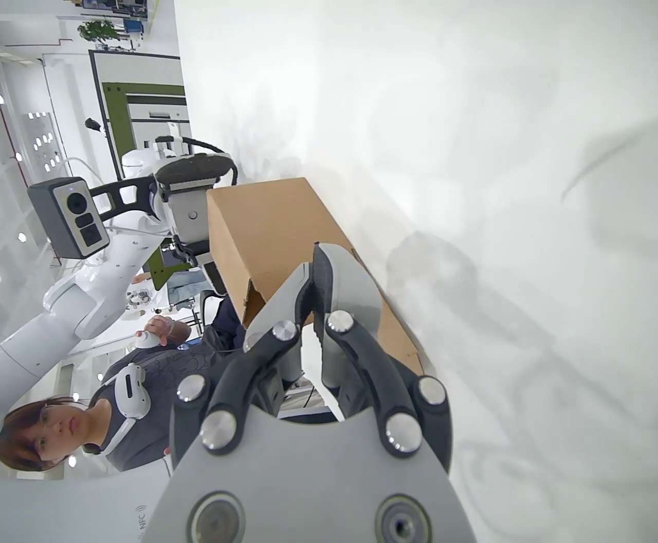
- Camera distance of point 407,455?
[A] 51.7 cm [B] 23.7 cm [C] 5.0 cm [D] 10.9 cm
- [C] 5.0 cm
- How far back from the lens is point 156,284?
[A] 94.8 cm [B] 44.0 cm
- [A] 94.8 cm
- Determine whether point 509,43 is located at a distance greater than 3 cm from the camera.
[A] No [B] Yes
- [B] Yes
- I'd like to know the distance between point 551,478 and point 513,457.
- 1.7 cm
